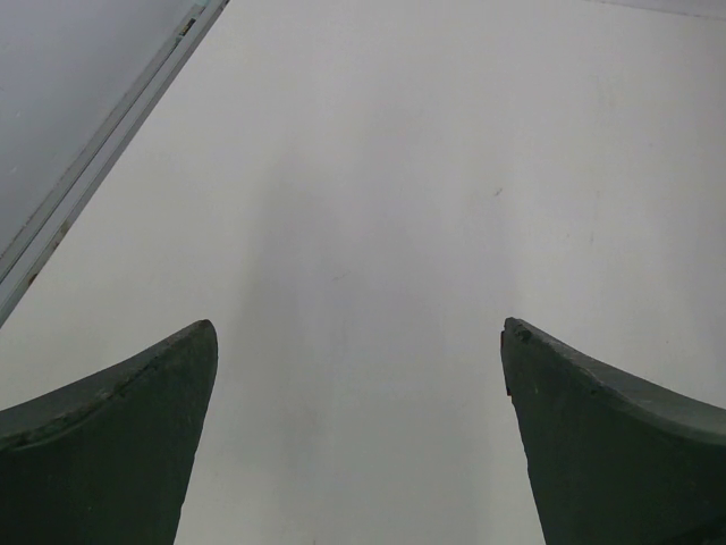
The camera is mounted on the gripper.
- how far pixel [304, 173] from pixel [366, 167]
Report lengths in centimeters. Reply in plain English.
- 4.0cm or so.
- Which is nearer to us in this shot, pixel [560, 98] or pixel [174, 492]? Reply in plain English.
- Pixel [174, 492] is in front.
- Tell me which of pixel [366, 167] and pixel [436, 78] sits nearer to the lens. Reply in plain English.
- Pixel [366, 167] is closer to the camera.
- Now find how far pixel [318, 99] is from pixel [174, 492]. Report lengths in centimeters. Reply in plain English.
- 29.8cm
